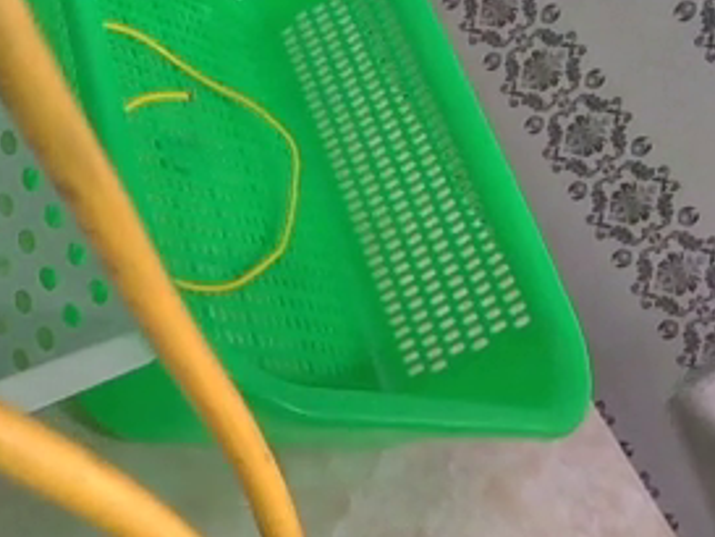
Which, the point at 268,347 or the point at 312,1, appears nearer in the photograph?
the point at 268,347

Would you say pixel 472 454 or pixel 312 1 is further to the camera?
pixel 312 1

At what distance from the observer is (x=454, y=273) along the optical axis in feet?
1.731

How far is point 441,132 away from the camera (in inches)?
21.67

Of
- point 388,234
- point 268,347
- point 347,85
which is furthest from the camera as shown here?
point 347,85

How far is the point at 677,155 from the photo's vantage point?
73.1 cm

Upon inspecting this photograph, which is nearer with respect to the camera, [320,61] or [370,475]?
[370,475]

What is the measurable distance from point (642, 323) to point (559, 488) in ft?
0.640

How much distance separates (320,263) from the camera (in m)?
0.542

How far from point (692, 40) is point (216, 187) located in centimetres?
37.9

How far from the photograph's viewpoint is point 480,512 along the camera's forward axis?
0.538 meters

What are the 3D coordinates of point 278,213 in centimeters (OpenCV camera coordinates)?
(-4.1, -2.9, 53.8)

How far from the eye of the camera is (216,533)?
399mm

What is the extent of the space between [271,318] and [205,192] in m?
0.071

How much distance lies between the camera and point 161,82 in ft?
1.723

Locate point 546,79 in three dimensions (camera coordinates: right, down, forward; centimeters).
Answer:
(13.9, -14.0, 77.3)

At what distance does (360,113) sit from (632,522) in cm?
30.3

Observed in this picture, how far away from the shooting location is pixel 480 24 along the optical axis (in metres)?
0.795

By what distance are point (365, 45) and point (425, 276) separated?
14.5cm

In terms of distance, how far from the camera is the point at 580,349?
48.4cm

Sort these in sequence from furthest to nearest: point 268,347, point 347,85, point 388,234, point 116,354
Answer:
1. point 347,85
2. point 388,234
3. point 268,347
4. point 116,354

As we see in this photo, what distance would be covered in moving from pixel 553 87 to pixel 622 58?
0.177 ft

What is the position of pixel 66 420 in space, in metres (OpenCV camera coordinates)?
(-0.108, 0.056, 0.375)
